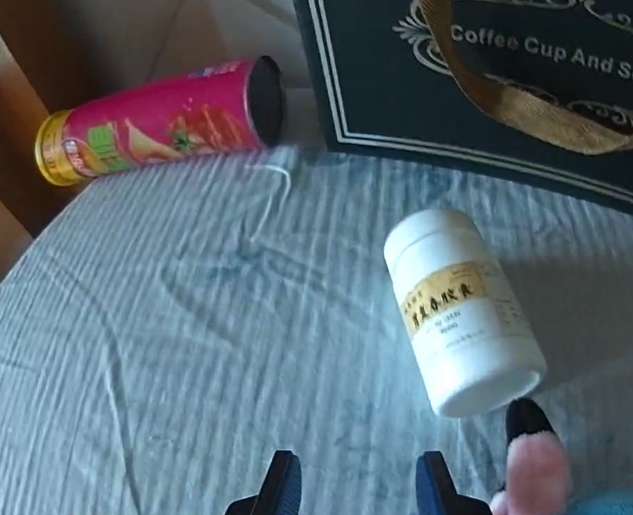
Prompt: For this image, determine the depth of point (493, 161). Give it in millimeters.
Response: 231

Prompt: Looking at this photo, is point (208, 331) or point (131, 17) farther from where the picture was taken?
Response: point (131, 17)

Prompt: Verify: point (387, 103) has smaller depth from the camera than point (318, 468).
Response: Nope

Prompt: From where this photo was taken, how far away is point (43, 499)? Give it in millimeters.
Response: 170

Prompt: What's the camera's distance to point (418, 294)? Give it in millimeters.
Response: 156

